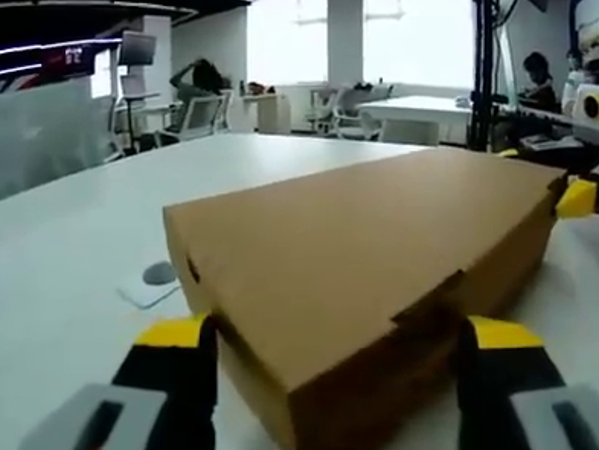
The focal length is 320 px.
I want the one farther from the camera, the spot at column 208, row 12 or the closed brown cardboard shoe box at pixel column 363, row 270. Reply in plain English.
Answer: Probably the spot at column 208, row 12.
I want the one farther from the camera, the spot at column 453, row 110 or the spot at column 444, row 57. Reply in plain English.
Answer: Probably the spot at column 444, row 57.
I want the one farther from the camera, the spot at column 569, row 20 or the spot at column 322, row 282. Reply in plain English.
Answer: Probably the spot at column 569, row 20.
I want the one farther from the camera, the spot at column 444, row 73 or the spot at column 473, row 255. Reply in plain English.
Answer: Probably the spot at column 444, row 73.
